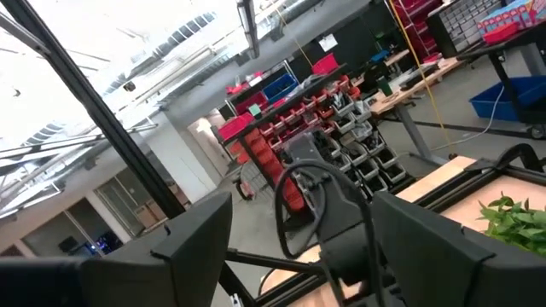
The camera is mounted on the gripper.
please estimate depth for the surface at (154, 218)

Roughly 4781 mm from the viewpoint.

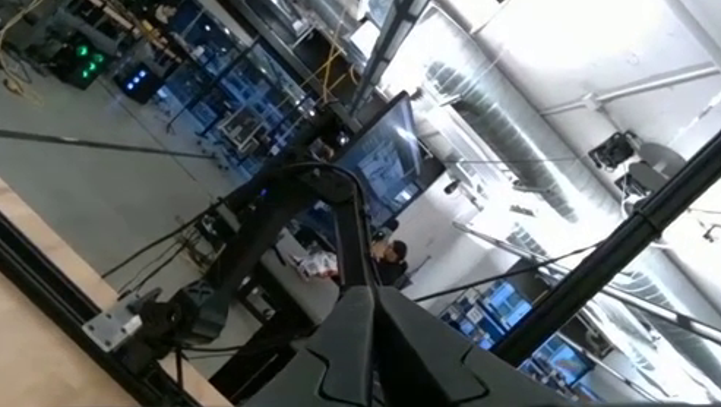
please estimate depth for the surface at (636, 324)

Roughly 4506 mm from the viewpoint.

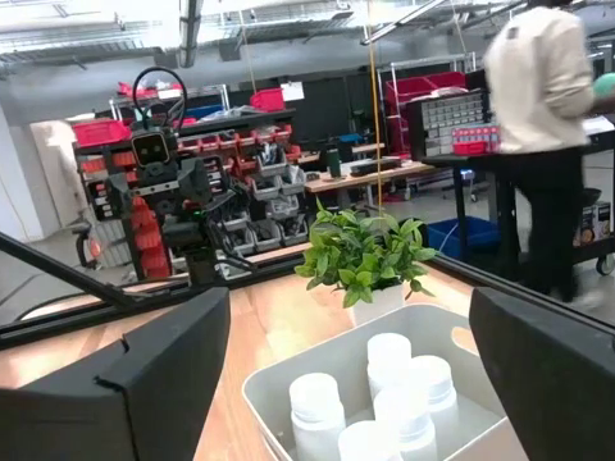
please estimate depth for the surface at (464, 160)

Roughly 2042 mm from the viewpoint.

